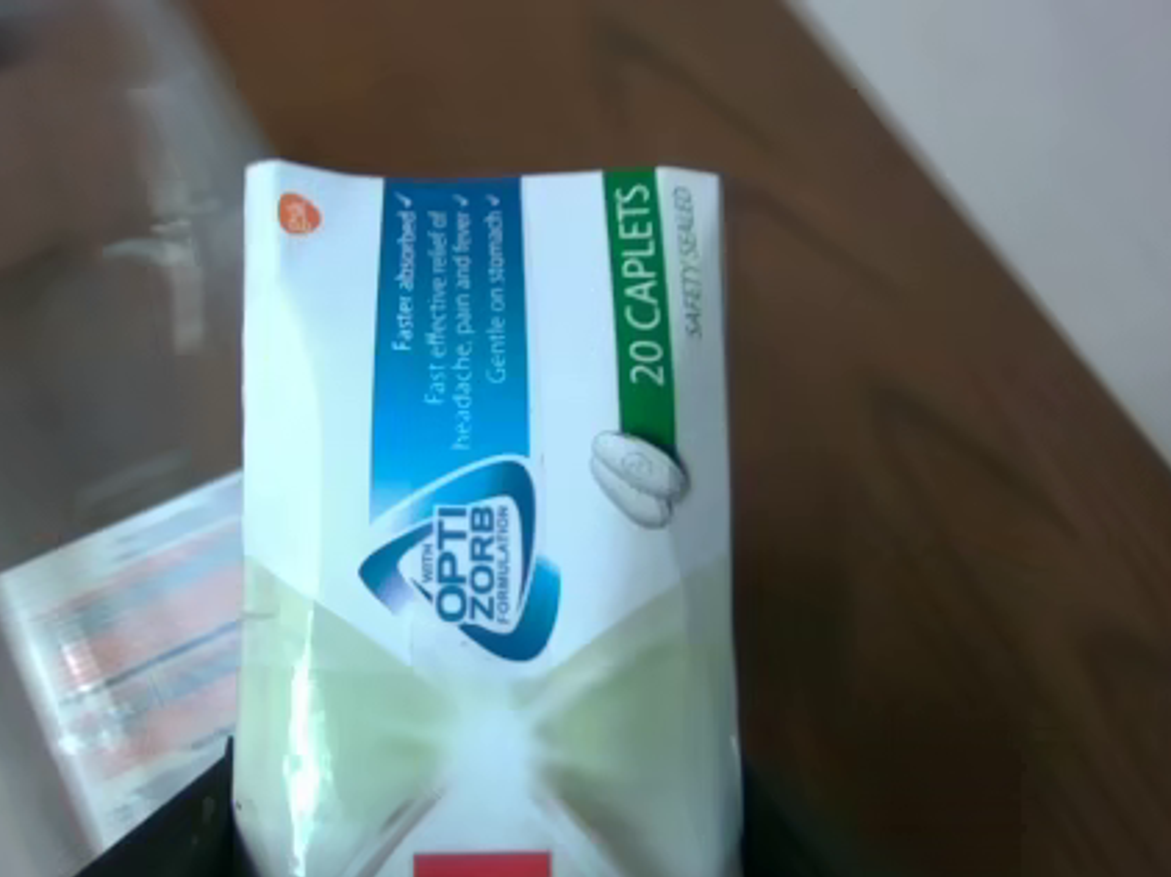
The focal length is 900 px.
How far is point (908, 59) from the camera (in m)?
0.384
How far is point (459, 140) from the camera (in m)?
0.365
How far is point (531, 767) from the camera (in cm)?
7.6
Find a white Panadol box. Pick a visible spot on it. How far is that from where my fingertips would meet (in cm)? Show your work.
Where the fingertips would meet: at (492, 826), depth ~ 9.5 cm
White Panadol box: at (492, 809), depth ~ 7.6 cm
Forward = object depth - fingertip depth = 7.6 - 9.5 = -1.9 cm
Right of the fingertips ~ 0.0 cm
Down from the fingertips ~ -0.8 cm
Total distance = sqrt(forward**2 + right**2 + down**2) = sqrt((-1.9)**2 + 0.0**2 + (-0.8)**2) = 2.1 cm
